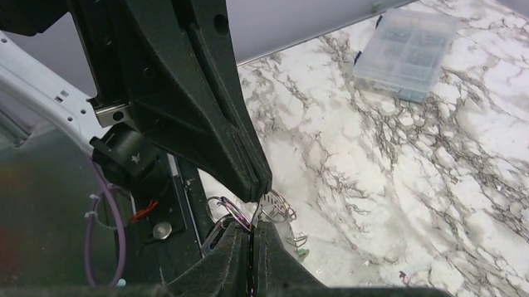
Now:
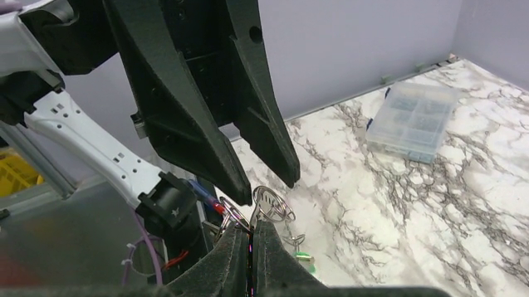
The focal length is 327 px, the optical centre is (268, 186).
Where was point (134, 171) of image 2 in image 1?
[83, 112]
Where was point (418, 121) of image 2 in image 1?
[411, 55]
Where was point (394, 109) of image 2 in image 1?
[386, 40]
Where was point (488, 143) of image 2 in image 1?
[486, 79]
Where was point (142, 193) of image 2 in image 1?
[94, 138]
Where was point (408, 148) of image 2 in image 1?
[399, 86]
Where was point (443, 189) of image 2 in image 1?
[435, 131]
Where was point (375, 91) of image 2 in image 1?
[365, 21]
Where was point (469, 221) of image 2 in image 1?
[460, 165]
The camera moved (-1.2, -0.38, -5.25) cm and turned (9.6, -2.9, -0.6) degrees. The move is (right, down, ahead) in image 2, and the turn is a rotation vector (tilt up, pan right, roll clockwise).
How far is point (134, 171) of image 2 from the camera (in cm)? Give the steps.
In image 1: (83, 112)
Lens distortion: small
With the camera's turn undone = (83, 112) rotated by (-9.6, 2.9, 0.6) degrees = (109, 167)
Parallax in x = 109 - 134 = -25 px
Pixels from centre = 109 - 268 = -159 px
Depth = (focal length * move right - pixels from centre * move ahead) / parallax = (327 * (-1.2) - (-159) * (-5.25)) / (-25) = (-392.4 - 834.75) / (-25) = -1227.15 / (-25) = 49.1 cm
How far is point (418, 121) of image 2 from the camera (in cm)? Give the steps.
In image 1: (411, 55)
Lens distortion: small
With the camera's turn undone = (411, 55) rotated by (-9.6, 2.9, 0.6) degrees = (424, 114)
Parallax in y = 114 - 121 = -7 px, too small to triangulate
Depth ≈ 64.8 cm
